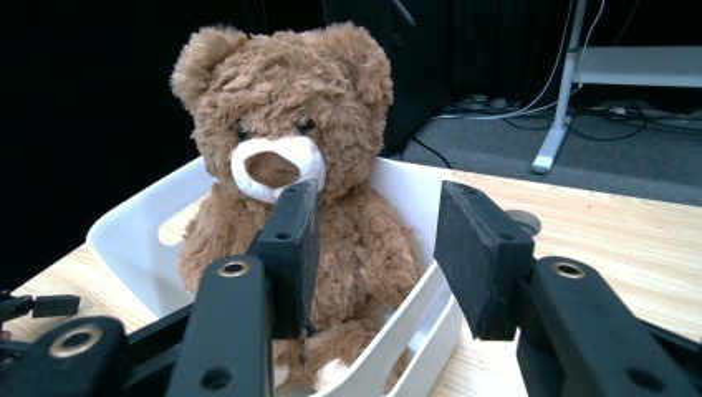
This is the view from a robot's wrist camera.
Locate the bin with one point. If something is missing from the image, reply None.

133,240

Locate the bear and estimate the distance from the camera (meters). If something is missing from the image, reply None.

285,157, 0.215 meters

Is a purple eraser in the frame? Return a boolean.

False

